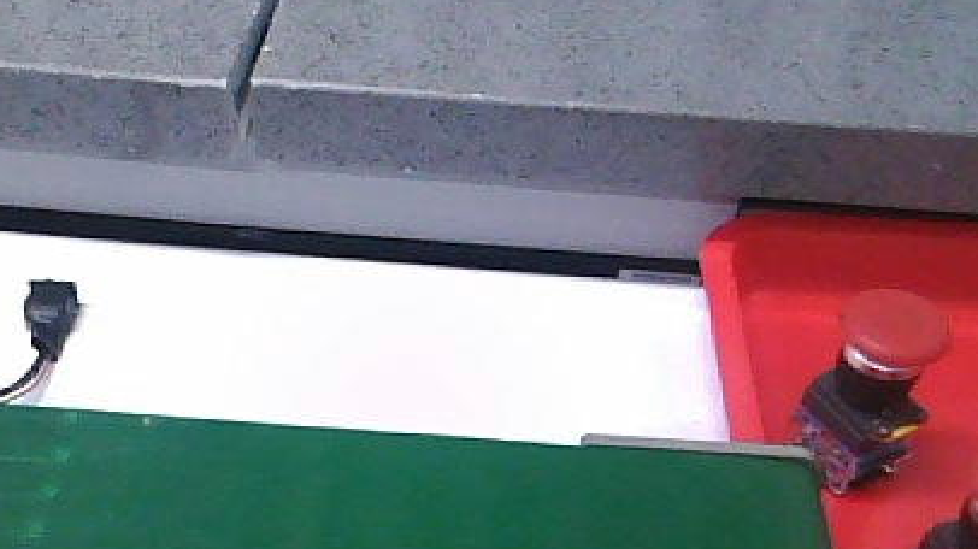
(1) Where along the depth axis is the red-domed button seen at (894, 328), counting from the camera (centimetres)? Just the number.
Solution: 42.0
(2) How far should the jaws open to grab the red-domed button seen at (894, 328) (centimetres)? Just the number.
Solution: 3.5
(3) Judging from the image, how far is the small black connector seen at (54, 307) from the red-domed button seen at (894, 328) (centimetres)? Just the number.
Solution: 33.9
